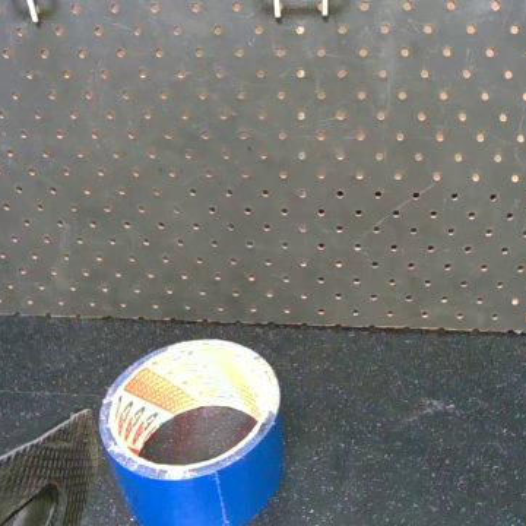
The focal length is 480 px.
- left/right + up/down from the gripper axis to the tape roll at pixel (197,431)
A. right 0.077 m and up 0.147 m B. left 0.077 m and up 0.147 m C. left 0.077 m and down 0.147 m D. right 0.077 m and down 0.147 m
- C
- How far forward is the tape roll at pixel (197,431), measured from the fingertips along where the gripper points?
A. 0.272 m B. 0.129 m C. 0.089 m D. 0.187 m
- B
